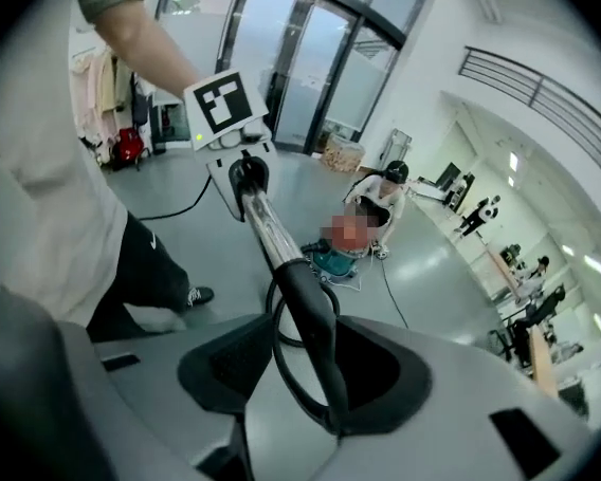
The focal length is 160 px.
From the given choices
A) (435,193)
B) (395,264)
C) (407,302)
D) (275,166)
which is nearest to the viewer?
(275,166)

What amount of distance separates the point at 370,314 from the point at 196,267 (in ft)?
4.102

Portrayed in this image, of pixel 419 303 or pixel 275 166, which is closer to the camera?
pixel 275 166

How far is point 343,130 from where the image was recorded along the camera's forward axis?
2.641 m

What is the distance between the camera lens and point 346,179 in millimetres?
2577

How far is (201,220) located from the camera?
1.194 m

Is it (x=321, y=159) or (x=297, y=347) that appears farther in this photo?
(x=321, y=159)

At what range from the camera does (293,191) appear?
1.834 meters

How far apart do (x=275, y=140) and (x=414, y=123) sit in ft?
9.306

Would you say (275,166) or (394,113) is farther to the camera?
(394,113)

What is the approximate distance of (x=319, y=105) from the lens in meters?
2.126

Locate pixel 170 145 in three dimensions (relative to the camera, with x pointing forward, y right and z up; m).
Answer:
(1.815, -1.973, 1.447)

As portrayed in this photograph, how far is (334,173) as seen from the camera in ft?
8.506

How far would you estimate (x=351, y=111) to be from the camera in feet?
7.699

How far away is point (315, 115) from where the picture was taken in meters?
2.258

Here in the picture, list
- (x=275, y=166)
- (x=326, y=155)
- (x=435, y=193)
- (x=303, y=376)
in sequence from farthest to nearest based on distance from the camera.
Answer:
(x=435, y=193) > (x=326, y=155) > (x=303, y=376) > (x=275, y=166)

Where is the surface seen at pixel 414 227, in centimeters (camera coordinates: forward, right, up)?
(219.3, 178.0, 19.7)

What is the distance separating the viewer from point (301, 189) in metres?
1.909

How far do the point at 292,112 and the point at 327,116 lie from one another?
25.31 inches

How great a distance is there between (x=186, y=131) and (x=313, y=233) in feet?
8.020

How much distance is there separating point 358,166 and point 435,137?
247.8 cm

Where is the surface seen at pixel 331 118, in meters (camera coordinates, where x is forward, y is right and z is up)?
(2.395, 0.552, 2.150)

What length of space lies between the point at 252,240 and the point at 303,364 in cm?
91.0
